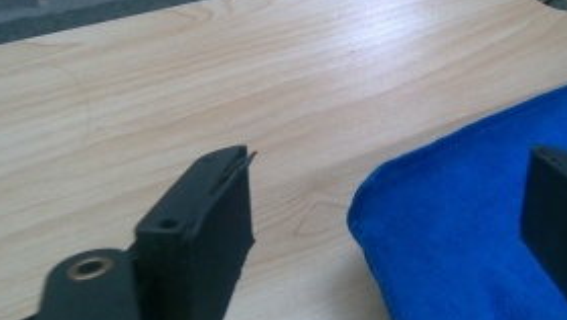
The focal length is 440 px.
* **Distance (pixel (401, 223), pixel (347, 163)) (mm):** 44
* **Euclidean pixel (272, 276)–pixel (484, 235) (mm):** 98
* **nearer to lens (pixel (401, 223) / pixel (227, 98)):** pixel (401, 223)
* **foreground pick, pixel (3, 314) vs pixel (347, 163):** pixel (3, 314)
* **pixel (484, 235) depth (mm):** 192
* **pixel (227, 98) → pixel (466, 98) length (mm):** 139
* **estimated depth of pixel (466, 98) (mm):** 247
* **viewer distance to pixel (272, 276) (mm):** 191
